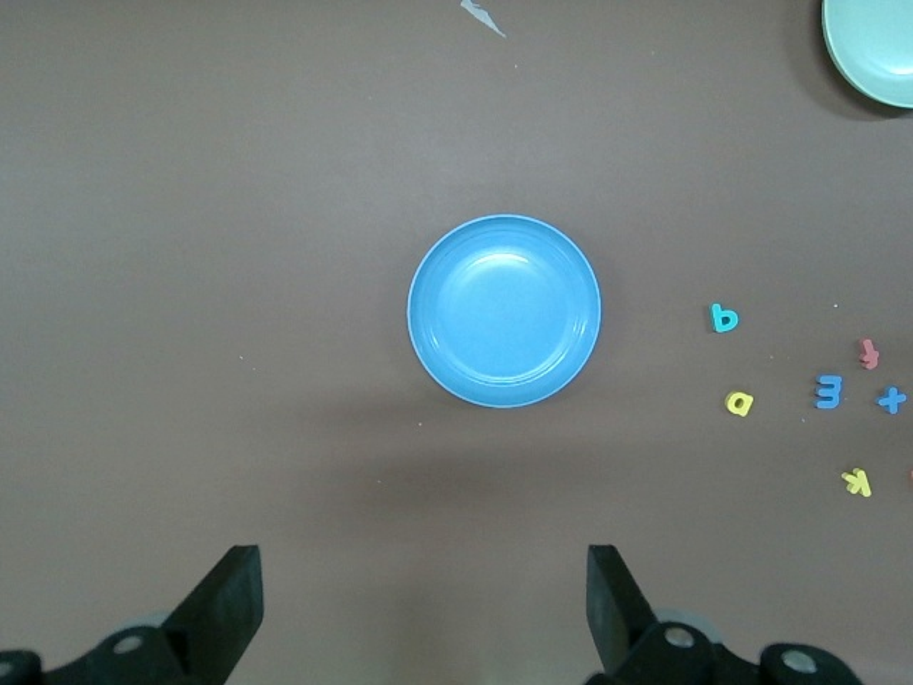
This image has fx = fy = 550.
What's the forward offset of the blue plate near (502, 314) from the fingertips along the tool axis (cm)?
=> around 42.2 cm
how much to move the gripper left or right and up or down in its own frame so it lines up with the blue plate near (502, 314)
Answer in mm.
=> 53 mm right; 61 mm up
